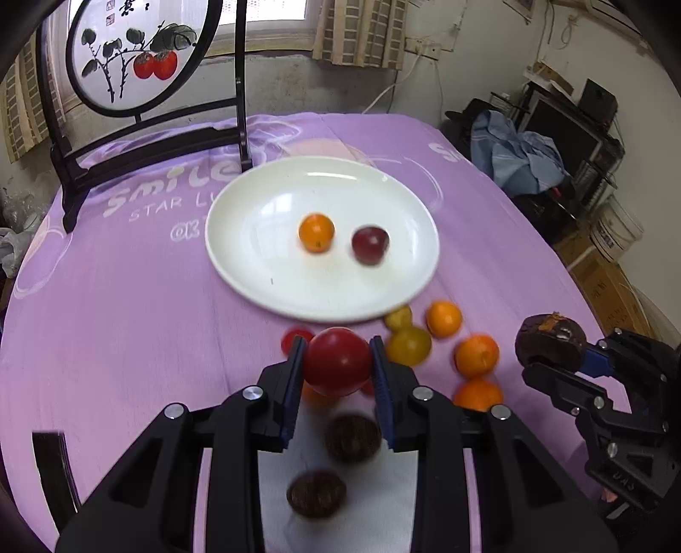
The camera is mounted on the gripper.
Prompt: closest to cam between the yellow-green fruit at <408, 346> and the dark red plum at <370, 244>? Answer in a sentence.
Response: That's the yellow-green fruit.

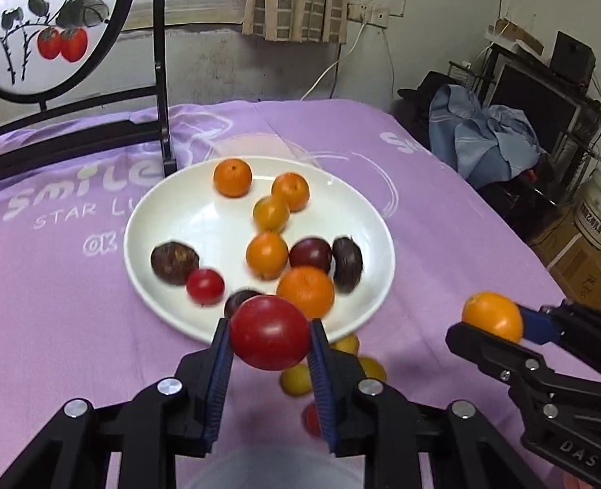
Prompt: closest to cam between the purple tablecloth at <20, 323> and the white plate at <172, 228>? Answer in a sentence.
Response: That's the purple tablecloth.

